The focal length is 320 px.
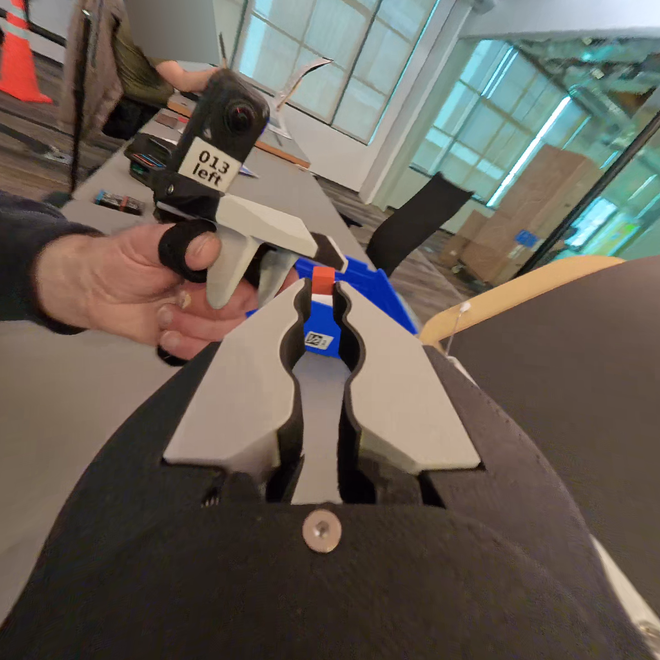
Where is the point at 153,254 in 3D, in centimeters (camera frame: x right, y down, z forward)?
(-10.5, -4.5, 18.2)

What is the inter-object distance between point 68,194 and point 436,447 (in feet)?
7.549

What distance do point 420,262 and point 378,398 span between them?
411.6 cm

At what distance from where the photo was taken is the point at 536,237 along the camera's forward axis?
11.134 ft

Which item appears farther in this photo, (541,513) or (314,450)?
(314,450)

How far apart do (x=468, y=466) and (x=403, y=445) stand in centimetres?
1.3

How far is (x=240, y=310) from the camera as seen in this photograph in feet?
0.690

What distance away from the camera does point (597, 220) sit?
438.2 centimetres

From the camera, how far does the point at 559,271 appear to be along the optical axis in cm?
35.4

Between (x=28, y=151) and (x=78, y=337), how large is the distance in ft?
8.374

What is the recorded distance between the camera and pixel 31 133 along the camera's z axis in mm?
2075

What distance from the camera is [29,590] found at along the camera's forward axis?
47 mm

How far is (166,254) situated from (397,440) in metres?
0.160

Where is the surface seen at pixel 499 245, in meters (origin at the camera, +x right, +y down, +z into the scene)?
(1.916, -0.967, 3.572)

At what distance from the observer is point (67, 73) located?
149.0 cm

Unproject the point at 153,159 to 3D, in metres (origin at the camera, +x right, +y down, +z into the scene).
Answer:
(-0.433, -0.421, 0.743)

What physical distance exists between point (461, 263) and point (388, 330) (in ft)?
14.349

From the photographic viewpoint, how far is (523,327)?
319mm

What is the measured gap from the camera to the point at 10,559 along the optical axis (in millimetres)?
211

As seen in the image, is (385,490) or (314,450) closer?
(385,490)

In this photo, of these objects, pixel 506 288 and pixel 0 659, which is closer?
pixel 0 659
